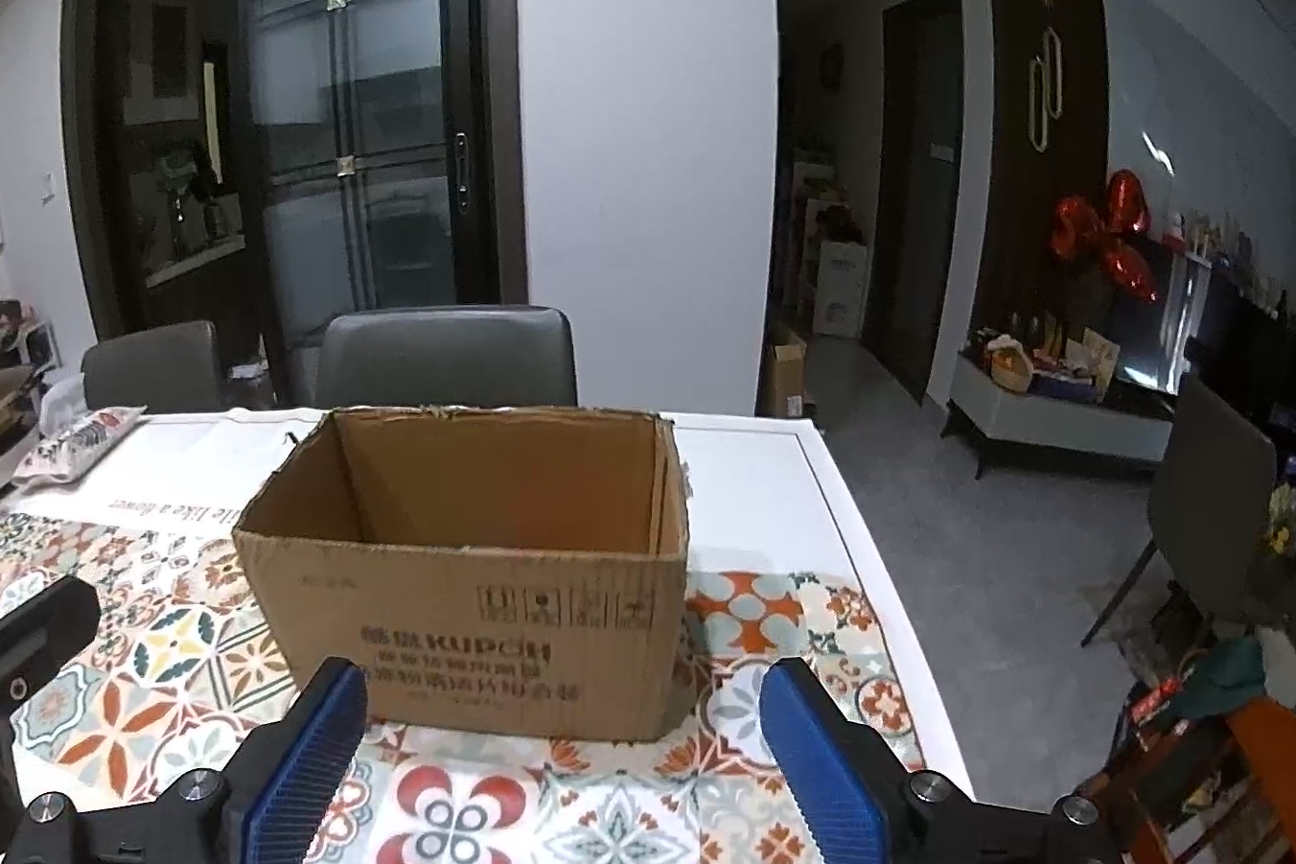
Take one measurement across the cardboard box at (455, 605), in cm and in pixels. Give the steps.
Physical size ≈ 20.4 cm
Edge pixels: (448, 727), (468, 410)
Size in pixels = √((468 − 448)² + (727 − 410)²) = 318 px
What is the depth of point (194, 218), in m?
2.49
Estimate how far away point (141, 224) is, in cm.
207.3
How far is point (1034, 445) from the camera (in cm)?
191.0
